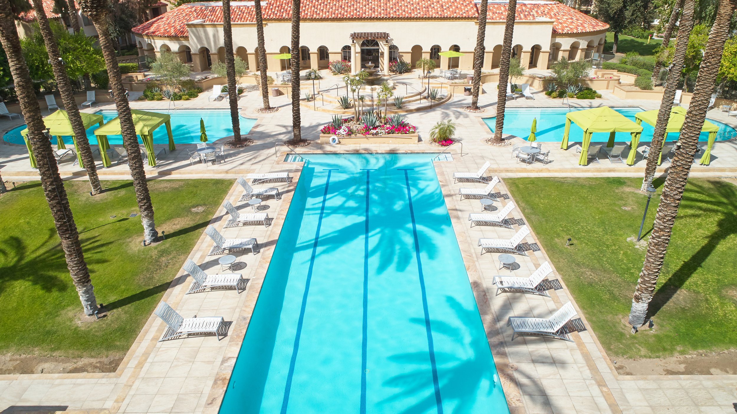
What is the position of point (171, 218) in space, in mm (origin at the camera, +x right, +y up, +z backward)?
(-6710, -391, -15711)

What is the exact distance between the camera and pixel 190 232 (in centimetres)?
1486

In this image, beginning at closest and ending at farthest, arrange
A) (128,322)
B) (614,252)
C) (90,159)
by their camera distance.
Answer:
1. (128,322)
2. (614,252)
3. (90,159)

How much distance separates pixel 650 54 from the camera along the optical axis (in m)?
50.0

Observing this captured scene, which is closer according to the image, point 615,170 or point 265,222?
point 265,222

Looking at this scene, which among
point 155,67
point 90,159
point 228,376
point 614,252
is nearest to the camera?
point 228,376

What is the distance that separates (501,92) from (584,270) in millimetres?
10702

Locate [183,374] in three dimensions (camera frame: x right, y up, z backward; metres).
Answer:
(-3.81, -3.45, -9.48)

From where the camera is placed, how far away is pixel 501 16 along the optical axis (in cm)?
3778

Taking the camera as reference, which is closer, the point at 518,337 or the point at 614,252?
the point at 518,337

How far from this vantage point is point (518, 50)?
39.2 metres

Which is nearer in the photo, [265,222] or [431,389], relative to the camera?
[431,389]

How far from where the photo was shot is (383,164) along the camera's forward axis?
812 inches

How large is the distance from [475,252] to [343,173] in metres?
8.08

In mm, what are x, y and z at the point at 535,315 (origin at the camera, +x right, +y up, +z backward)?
(4000, -2594, -11031)

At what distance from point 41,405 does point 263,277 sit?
5.31 metres

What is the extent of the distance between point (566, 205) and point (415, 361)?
29.6ft

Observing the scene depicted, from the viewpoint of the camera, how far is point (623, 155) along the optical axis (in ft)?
68.0

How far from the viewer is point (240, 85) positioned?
35188 millimetres

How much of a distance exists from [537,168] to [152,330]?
15386mm

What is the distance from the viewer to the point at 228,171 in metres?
19.5

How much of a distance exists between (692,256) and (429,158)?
10.7m

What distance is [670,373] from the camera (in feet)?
31.1
